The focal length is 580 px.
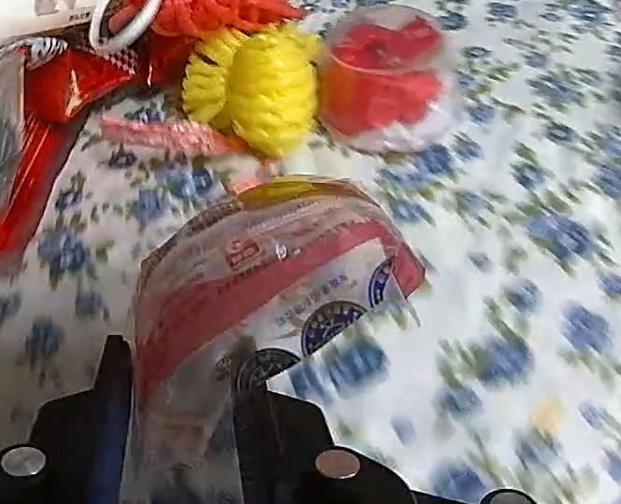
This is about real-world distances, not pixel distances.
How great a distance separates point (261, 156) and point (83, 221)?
68mm

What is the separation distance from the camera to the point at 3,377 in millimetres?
161

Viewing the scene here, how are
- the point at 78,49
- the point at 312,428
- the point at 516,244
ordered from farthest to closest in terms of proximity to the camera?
the point at 78,49, the point at 516,244, the point at 312,428

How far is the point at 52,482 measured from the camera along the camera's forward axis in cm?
7.1

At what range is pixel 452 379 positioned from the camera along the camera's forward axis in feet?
0.499

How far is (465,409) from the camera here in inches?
5.78

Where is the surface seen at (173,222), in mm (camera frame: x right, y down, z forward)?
(-46, -10, 190)

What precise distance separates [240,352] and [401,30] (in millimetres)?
135

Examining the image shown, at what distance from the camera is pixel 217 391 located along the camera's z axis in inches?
4.35

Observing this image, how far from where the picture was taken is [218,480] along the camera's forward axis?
142 mm

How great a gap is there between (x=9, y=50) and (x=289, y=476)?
135 millimetres

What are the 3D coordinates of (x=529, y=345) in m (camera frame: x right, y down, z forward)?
(0.063, 0.027, 0.155)

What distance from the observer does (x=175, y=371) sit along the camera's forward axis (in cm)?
10.7

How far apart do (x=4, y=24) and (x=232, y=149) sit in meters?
0.092

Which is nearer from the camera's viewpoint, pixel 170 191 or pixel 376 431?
pixel 376 431

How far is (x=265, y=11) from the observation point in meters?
0.186

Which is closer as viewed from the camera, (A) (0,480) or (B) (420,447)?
(A) (0,480)

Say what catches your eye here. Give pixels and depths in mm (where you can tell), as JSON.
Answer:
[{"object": "clear plastic bag", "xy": [273, 265]}, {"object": "yellow net ball", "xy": [260, 89]}, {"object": "blue-flowered cloth", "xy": [553, 321], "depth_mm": 158}, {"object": "red wrapper", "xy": [44, 133], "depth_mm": 197}]
